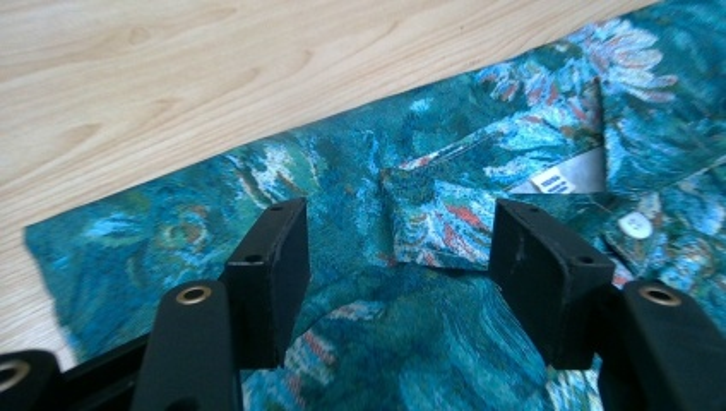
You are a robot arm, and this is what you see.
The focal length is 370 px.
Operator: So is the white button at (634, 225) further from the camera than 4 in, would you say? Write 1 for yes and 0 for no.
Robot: 1
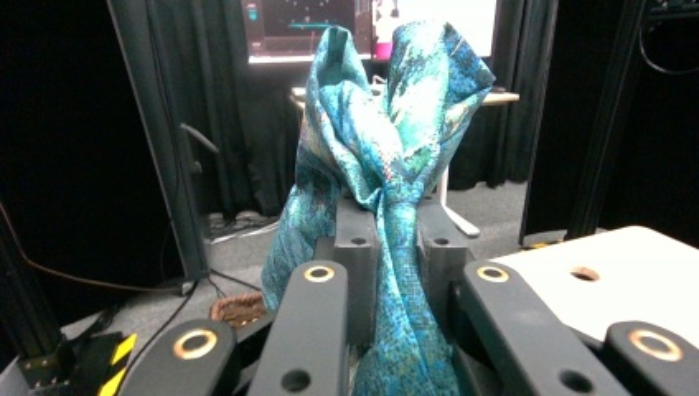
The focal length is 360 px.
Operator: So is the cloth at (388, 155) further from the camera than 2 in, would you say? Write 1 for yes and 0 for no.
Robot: 1
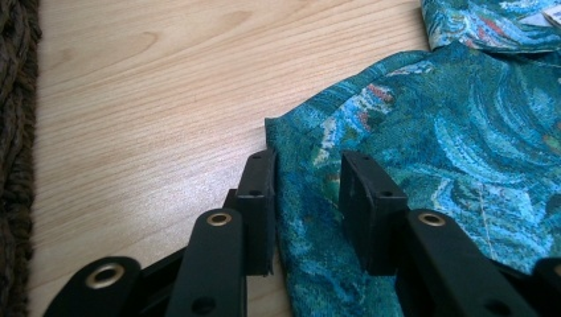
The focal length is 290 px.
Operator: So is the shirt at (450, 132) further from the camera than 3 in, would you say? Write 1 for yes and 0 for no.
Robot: 1
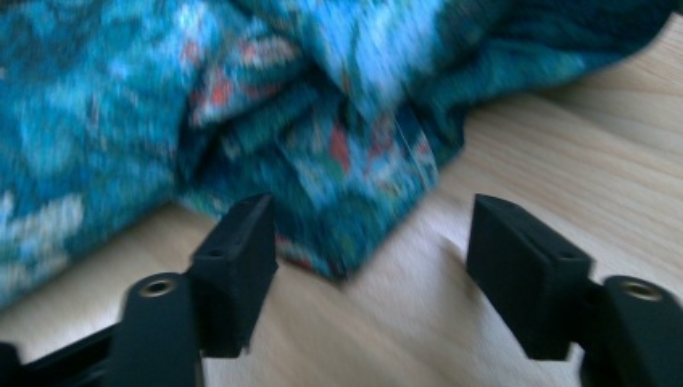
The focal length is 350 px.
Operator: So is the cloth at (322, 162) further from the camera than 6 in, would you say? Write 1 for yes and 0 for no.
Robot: 0
